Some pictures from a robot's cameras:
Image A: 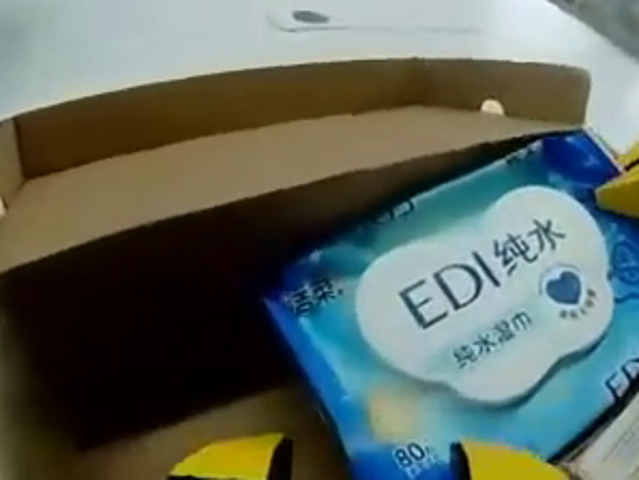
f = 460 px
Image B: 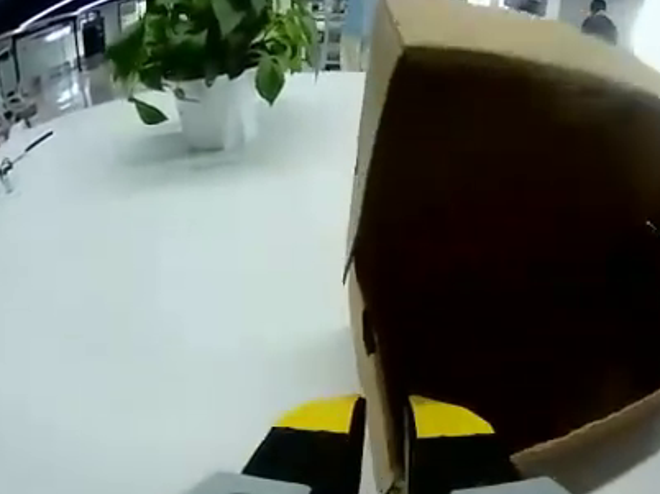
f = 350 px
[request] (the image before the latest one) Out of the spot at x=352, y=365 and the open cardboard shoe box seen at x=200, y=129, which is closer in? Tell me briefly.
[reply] The spot at x=352, y=365 is nearer.
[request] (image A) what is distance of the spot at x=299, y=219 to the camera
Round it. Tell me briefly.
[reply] Maybe 16 centimeters.
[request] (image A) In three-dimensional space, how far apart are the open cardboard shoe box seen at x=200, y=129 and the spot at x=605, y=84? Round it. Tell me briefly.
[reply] About 57 centimeters.
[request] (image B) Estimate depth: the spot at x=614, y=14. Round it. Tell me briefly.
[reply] The spot at x=614, y=14 sits about 292 centimeters away.
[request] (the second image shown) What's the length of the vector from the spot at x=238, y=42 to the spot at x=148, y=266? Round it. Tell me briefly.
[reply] Looks like 32 centimeters.
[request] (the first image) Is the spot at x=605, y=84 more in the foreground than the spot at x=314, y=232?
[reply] No.
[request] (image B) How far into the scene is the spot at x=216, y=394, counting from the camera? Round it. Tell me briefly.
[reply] Somewhere near 23 centimeters.
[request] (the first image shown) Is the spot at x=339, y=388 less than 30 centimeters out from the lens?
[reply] Yes.
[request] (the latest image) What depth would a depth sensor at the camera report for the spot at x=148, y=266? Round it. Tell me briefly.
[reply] Somewhere near 34 centimeters.
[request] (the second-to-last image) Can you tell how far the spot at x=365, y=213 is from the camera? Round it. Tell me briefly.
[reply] Estimated at 18 centimeters.
